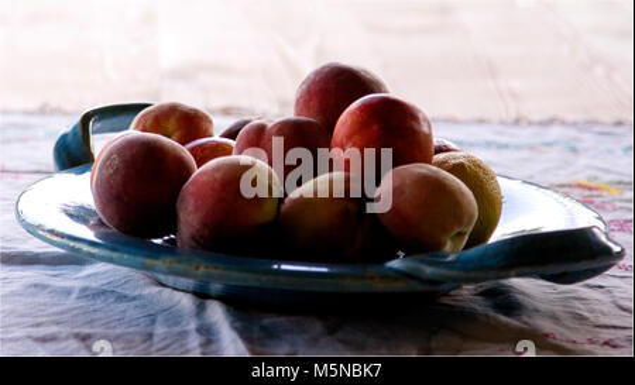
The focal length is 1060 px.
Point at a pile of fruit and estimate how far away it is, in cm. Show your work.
Location: (302, 208)
Edges: (91, 174), (497, 182)
Apparent size = √((497 - 91)² + (182 - 174)²) = 406 px
True size ≈ 26.2 cm
Depth = focal length · true size / apparent size = 1060 · 26.2 / 406 = 68.4 cm
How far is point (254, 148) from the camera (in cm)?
72.7
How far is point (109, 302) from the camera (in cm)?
67.4
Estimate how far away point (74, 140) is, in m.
0.889
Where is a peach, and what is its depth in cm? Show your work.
Location: (333, 223)
Edges: (285, 199), (394, 253)
Apparent size = √((394 - 285)² + (253 - 199)²) = 122 px
True size ≈ 7.5 cm
Depth = focal length · true size / apparent size = 1060 · 7.5 / 122 = 65.2 cm
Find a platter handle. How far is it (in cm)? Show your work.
Location: (89, 126)
Edges: (54, 161), (151, 103)
Apparent size = √((151 - 54)² + (161 - 103)²) = 113 px
True size ≈ 9.5 cm
Depth = focal length · true size / apparent size = 1060 · 9.5 / 113 = 89.1 cm
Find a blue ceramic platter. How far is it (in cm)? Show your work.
Location: (511, 247)
Edges: (16, 213), (617, 260)
Apparent size = √((617 - 16)² + (260 - 213)²) = 603 px
True size ≈ 34.2 cm
Depth = focal length · true size / apparent size = 1060 · 34.2 / 603 = 60.1 cm
